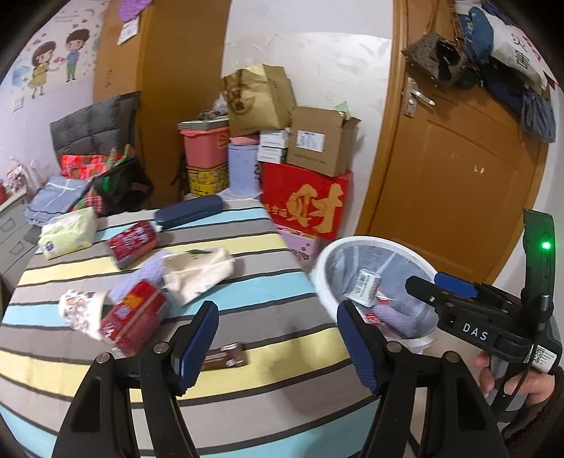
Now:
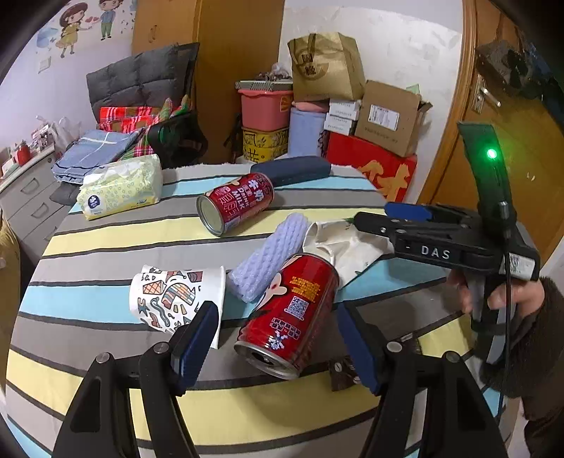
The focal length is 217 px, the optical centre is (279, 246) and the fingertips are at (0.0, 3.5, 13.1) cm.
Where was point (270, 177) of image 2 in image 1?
[165, 220]
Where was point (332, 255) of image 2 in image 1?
[179, 280]
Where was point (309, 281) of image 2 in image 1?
[137, 296]
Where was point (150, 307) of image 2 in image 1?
[69, 314]
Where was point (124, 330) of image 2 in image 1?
[60, 330]
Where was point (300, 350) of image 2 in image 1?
[120, 336]
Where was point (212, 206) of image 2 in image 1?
[111, 249]
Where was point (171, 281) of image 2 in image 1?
[78, 297]
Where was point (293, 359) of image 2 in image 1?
[116, 341]
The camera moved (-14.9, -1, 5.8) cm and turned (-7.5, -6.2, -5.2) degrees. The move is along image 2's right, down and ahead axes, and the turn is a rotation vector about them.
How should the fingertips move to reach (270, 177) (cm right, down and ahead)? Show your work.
In image 1: (165, 220)
Lens distortion: too large to triangulate
Depth ≈ 31.3 cm
Right of the camera ≈ -1.4 cm
Down from the camera ≈ -10.5 cm
From the fingertips = (right, down, depth) - fingertips = (-1.4, -10.5, 31.3) - (0.0, 3.5, 13.1) = (-1.4, -14.0, 18.2) cm
If I closed now, would that point be between the fingertips? no
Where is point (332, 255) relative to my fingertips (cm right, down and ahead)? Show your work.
In image 1: (179, 280)
Lens distortion: too large to triangulate
Depth ≈ 20.7 cm
Right of the camera ≈ 5.2 cm
Down from the camera ≈ 0.9 cm
From the fingertips = (right, down, depth) - fingertips = (5.2, 0.9, 20.7) - (0.0, 3.5, 13.1) = (5.2, -2.6, 7.6) cm
If I closed now, would that point be between the fingertips? no
